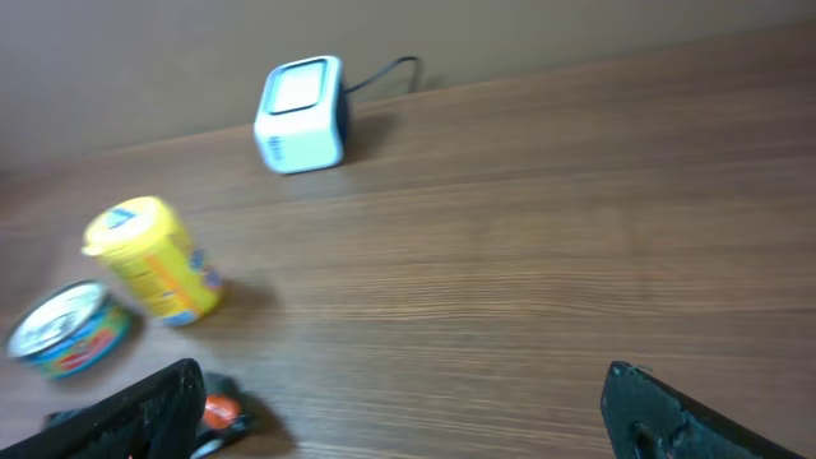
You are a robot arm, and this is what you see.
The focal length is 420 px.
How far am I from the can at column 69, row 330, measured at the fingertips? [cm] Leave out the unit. 32.6
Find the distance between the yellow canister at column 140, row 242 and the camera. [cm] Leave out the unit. 27.5
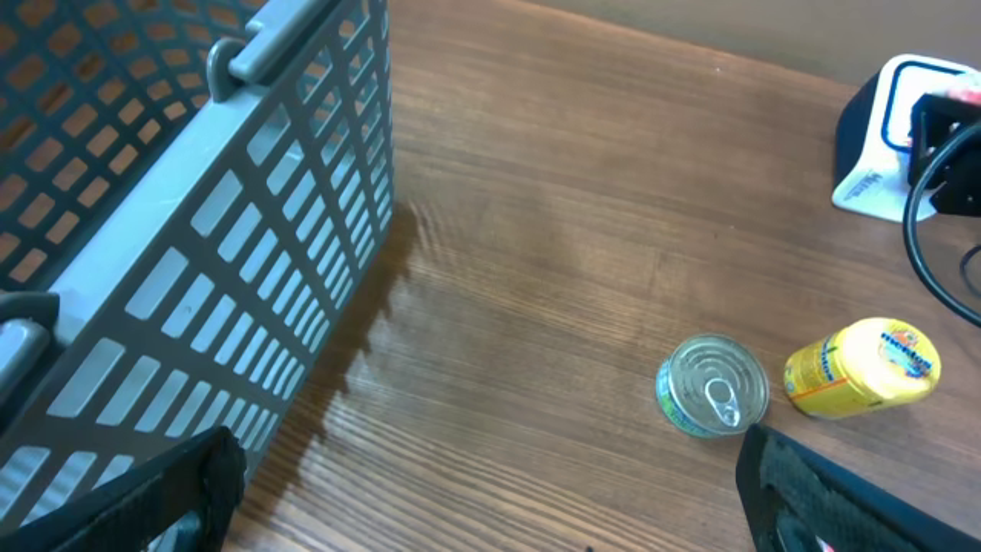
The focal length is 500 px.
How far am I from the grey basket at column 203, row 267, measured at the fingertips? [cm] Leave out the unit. 15.2
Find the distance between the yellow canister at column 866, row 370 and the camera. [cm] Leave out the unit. 31.8
